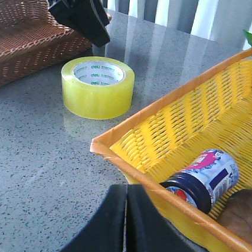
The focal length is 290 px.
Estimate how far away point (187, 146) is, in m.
0.385
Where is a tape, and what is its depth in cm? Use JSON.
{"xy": [97, 88], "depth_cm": 41.0}
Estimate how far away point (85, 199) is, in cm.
31.4
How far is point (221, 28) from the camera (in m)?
0.720
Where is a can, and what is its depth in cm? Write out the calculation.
Location: (205, 177)
Edge pixels: (190, 165), (222, 195)
Span in the image = sqrt((222 - 190)^2 + (195 - 165)^2) = 44 px
Actual span ≈ 4.1 cm
Distance = focal length * actual span / span in the image = 290 * 4.1 / 44 = 27.0 cm
